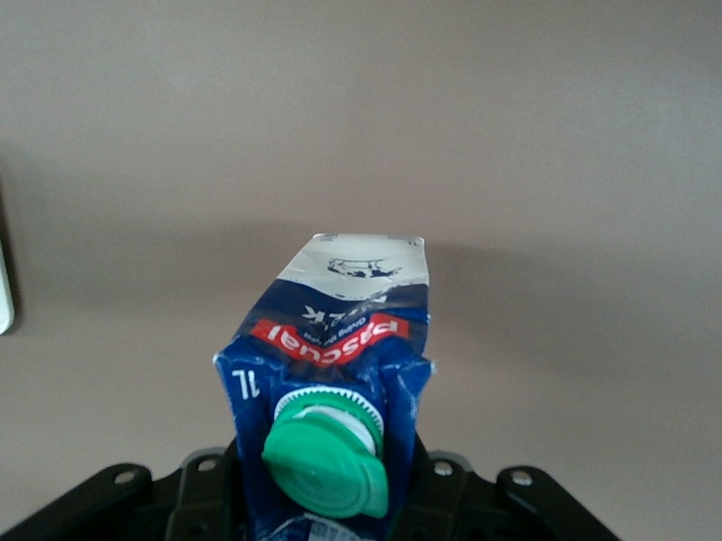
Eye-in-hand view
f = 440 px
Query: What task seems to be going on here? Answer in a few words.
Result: Gripping a carton
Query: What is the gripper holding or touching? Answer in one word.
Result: Carton
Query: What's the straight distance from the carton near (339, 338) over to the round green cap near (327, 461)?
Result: 0.040 m.
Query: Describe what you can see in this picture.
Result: A blue and white Pascual carton with a green screw cap sits between the black jaws of a gripper, with its lettering upside down. Behind it is a plain beige-grey surface with soft shadows. Part of a pale object shows at the left edge.
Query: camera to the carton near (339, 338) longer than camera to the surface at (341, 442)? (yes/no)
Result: Yes.
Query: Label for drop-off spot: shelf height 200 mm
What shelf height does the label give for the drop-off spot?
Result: 200 mm
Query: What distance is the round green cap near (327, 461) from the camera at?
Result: 0.109 m.
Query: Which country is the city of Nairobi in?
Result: Nairobi is in Kenya.
